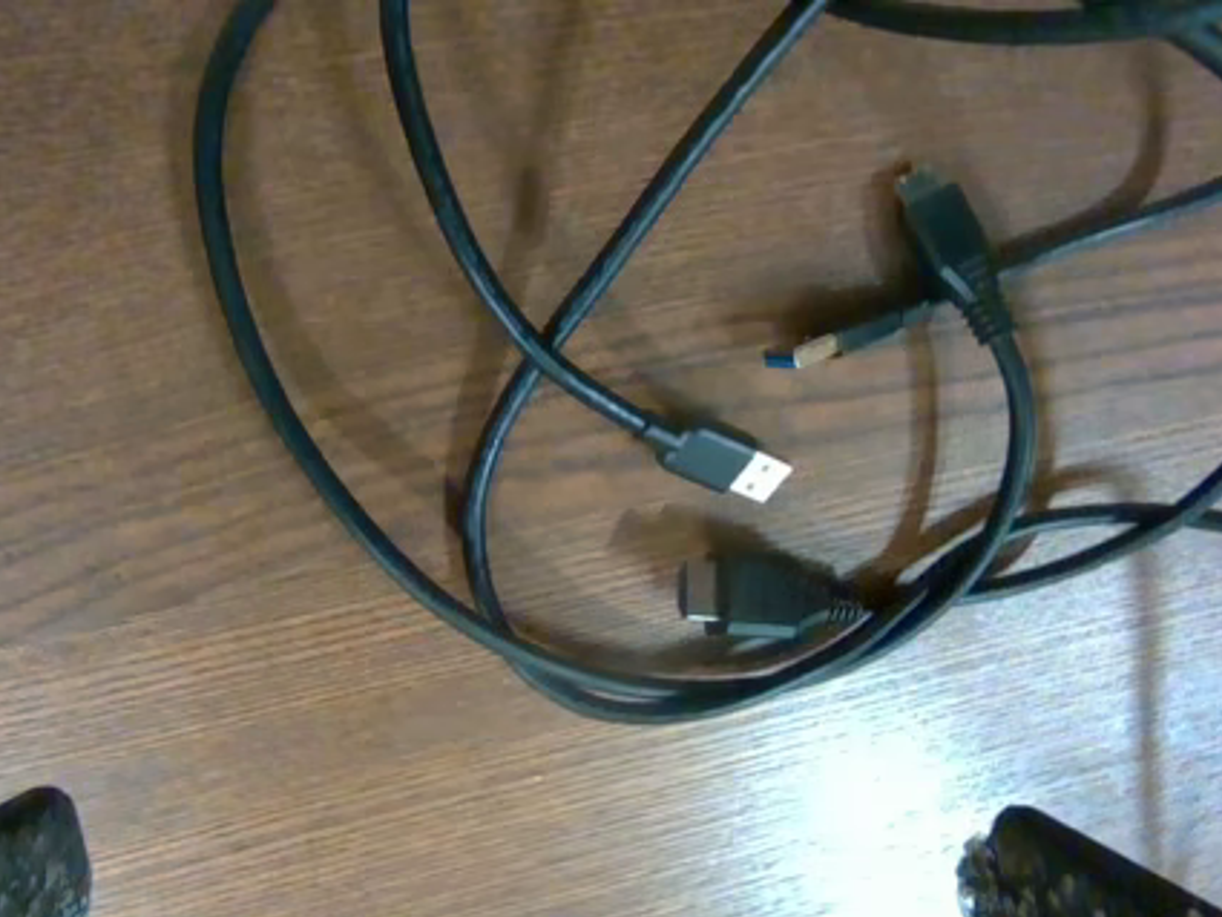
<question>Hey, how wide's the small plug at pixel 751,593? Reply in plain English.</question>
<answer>20mm wide.</answer>
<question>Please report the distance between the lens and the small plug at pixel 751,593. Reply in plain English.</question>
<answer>The small plug at pixel 751,593 sits about 222mm away.</answer>
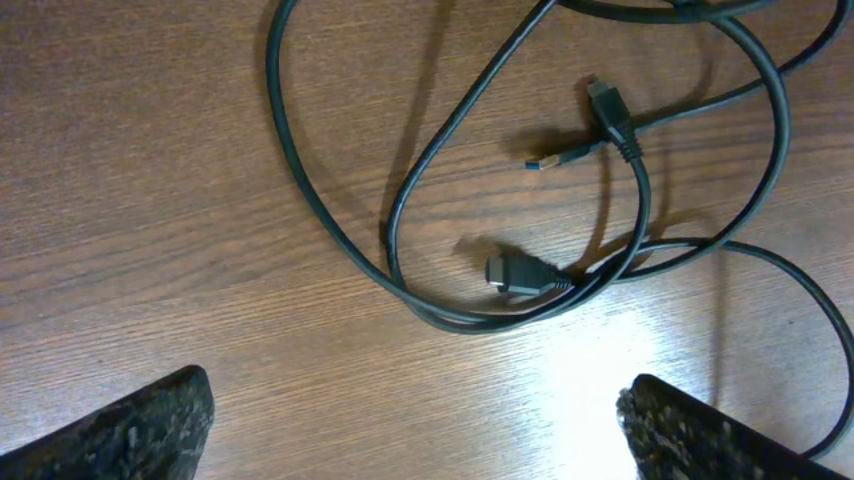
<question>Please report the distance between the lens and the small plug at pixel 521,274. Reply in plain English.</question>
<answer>The small plug at pixel 521,274 sits about 222mm away.</answer>
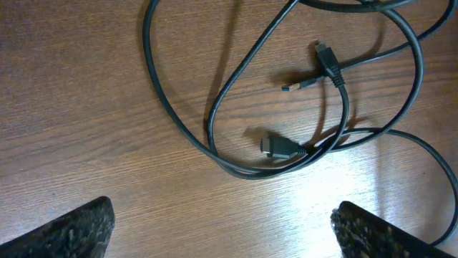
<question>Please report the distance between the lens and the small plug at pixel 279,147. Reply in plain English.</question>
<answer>The small plug at pixel 279,147 sits about 222mm away.</answer>
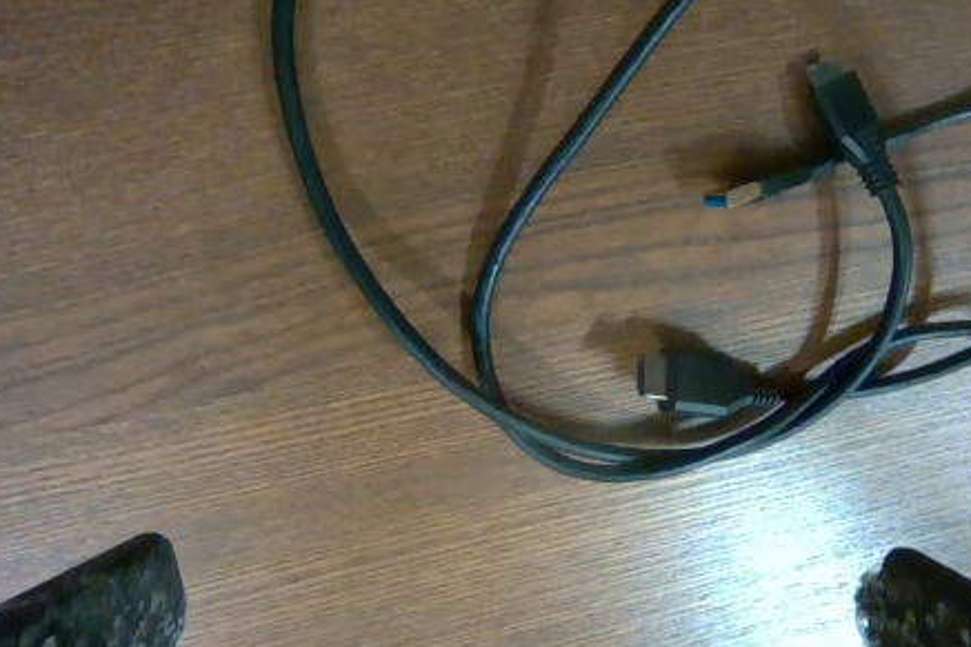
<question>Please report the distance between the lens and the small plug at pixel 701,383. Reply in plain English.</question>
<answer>The small plug at pixel 701,383 sits about 223mm away.</answer>
